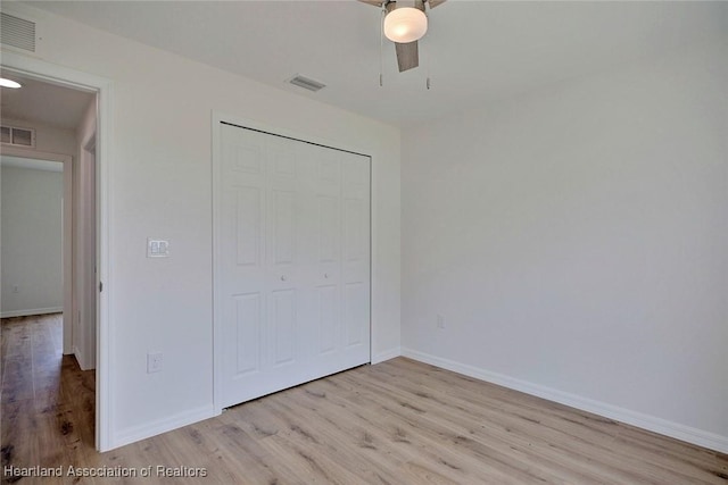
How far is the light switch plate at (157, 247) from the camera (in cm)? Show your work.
Opposite edges: (146, 248), (169, 248)
Actual size ≈ 14.5 cm
Apparent size = 169 - 146 = 23 px
Focal length ≈ 360 px
Distance = focal length * actual size / apparent size = 360 * 14.5 / 23 = 227.0 cm
